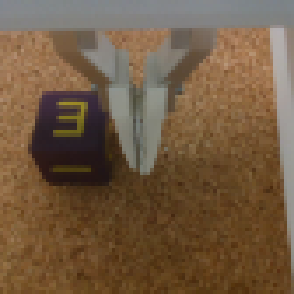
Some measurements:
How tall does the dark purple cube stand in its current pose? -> 1.4 inches
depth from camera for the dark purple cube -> 6.8 inches
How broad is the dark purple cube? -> 1.3 inches
